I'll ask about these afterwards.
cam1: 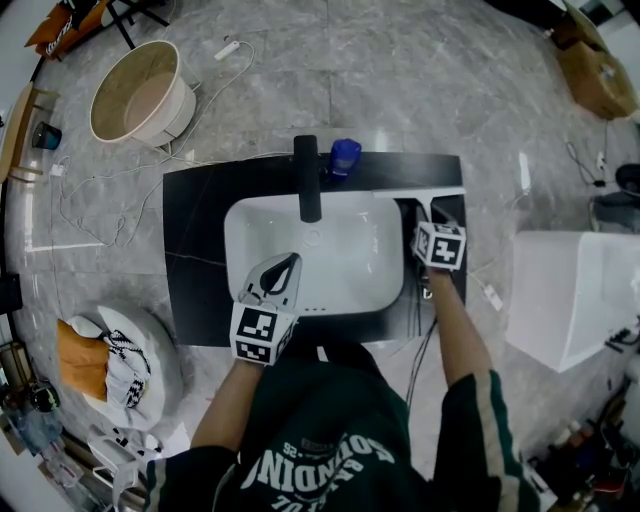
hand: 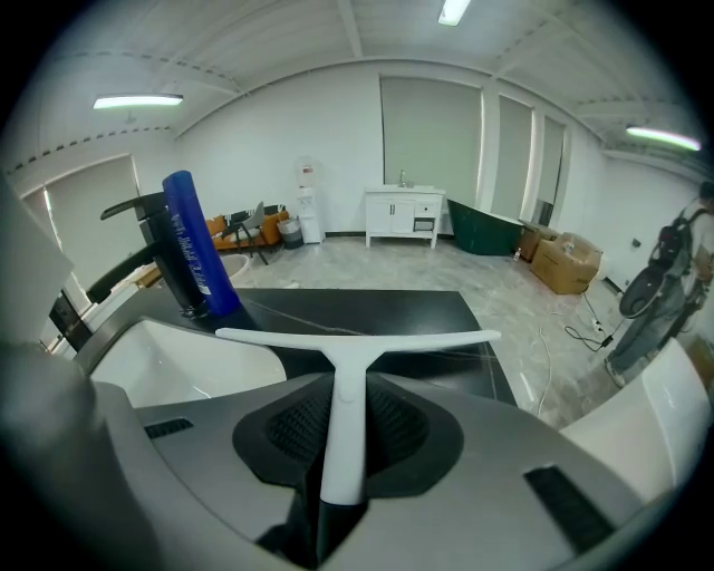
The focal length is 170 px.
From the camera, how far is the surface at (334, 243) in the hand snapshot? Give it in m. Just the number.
2.50

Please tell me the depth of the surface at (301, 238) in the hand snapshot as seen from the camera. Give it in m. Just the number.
2.48

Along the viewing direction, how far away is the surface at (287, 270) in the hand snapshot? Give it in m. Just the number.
1.91

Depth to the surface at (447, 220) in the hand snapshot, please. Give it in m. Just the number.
2.28

